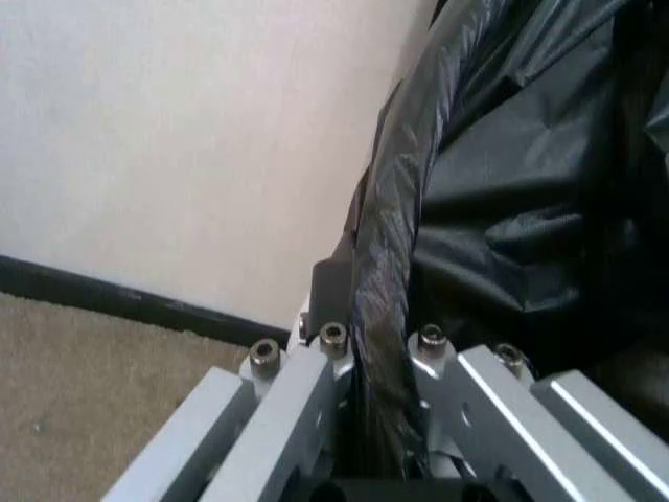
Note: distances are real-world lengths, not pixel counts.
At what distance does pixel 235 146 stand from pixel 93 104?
0.152 meters

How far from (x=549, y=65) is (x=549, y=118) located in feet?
0.055

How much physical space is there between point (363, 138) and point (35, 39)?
0.338 meters

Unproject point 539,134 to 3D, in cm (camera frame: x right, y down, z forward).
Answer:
(8.9, -3.8, 14.5)

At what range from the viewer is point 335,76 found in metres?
0.352

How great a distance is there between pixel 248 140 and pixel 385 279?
1.095 feet

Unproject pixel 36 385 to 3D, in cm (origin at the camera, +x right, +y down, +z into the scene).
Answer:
(-39.6, 13.4, 44.5)

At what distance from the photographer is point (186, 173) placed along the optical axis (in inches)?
16.18

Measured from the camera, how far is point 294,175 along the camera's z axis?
1.363 feet

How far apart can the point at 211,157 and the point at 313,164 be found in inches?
4.74

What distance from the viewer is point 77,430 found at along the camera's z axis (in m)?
0.437

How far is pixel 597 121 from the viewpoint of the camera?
0.147m

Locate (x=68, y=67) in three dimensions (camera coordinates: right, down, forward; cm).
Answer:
(-27.2, -14.1, 34.3)

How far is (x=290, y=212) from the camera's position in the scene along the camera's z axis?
17.60 inches

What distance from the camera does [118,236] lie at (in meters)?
0.459

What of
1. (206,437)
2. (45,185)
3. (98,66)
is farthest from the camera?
(45,185)

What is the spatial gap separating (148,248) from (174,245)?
0.037 meters

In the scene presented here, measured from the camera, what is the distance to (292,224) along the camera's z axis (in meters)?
0.457

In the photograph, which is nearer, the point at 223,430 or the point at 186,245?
the point at 223,430

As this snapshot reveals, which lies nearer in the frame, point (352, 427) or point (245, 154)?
point (352, 427)

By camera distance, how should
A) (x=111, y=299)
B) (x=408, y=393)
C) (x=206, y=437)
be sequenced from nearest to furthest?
(x=206, y=437) → (x=408, y=393) → (x=111, y=299)

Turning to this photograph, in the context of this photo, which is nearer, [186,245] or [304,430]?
[304,430]

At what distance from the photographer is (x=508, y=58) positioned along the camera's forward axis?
12.6 cm
